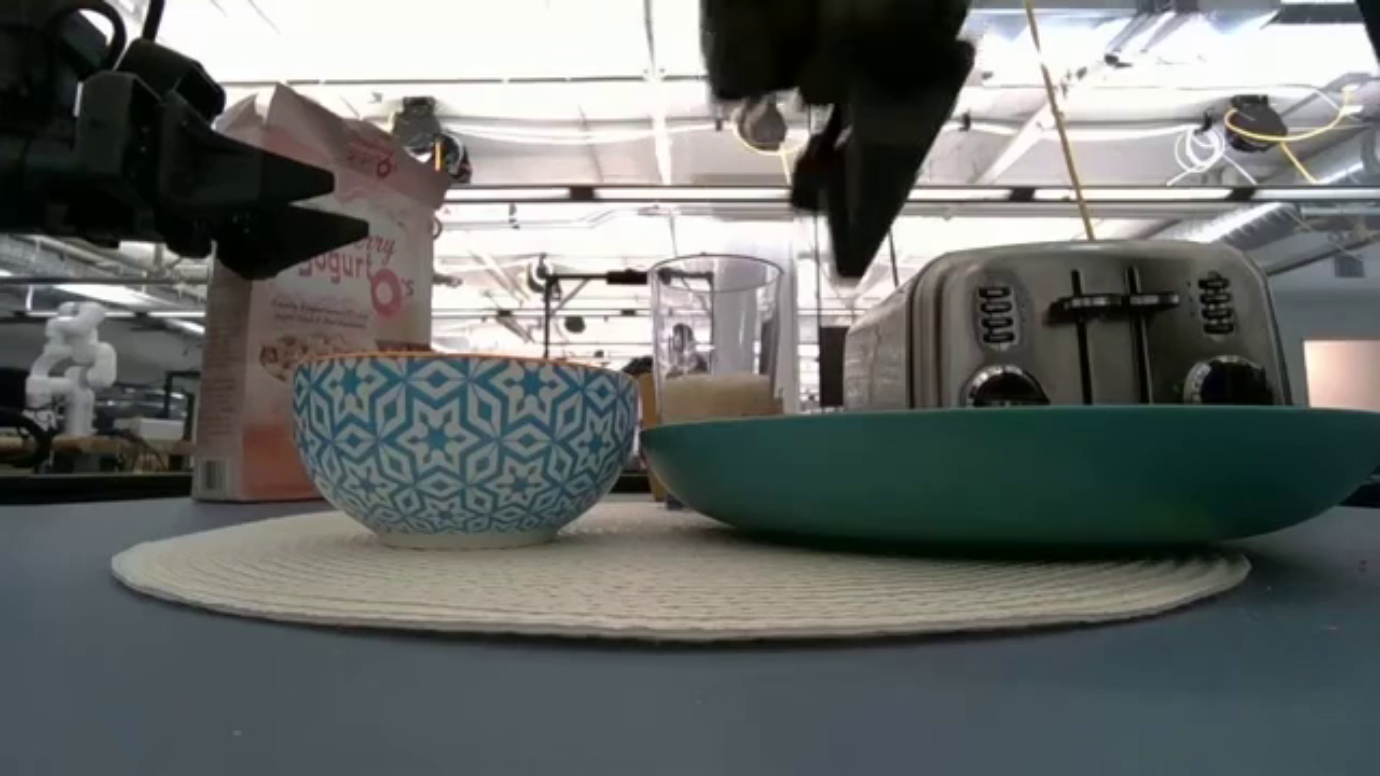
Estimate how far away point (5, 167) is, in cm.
37.3
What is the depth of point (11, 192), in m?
0.38
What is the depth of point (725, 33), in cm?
30.9
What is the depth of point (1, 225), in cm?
39.0
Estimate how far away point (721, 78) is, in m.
0.33
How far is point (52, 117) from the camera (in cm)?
40.7
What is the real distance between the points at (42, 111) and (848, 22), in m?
0.45
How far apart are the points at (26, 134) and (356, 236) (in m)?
0.17
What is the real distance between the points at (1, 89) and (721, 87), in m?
0.39
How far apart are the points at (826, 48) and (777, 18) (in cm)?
4.0
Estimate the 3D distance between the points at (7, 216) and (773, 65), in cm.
41.9
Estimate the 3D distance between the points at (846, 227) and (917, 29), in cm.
8.5
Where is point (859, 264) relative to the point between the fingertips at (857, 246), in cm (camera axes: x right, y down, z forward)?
0.6, 0.4, 2.0
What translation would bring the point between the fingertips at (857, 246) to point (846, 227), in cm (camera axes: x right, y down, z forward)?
0.2, -1.4, 2.7
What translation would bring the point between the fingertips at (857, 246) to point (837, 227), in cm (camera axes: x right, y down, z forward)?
-0.2, -1.4, 2.7
